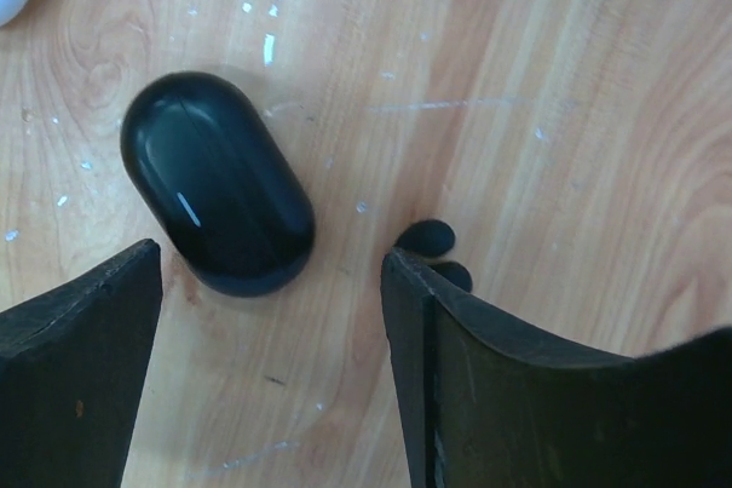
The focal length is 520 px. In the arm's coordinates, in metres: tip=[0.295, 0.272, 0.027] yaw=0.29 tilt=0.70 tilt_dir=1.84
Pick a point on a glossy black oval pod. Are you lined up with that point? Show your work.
Glossy black oval pod: pixel (211, 176)
Where the gripper would land, going straight down: (269, 257)
Error right in the image ≈ -0.014 m
Error up in the image ≈ 0.025 m
Image right, in the arm's axes = (cos(yaw), sin(yaw)) = (cos(0.29), sin(0.29)) = (0.958, 0.286)
Image up, in the arm's axes = (-sin(yaw), cos(yaw)) = (-0.286, 0.958)
Move = error right * image right + error up * image up = -0.014 * (0.958, 0.286) + 0.025 * (-0.286, 0.958) = (-0.021, 0.020) m
Target = tip + move = (0.295, 0.272) + (-0.021, 0.020) = (0.274, 0.292) m
Distance to move = sqrt((-0.021)^2 + 0.020^2) = 0.029 m
Lined up (within 0.02 m)? 0.029 >= 0.02, so no
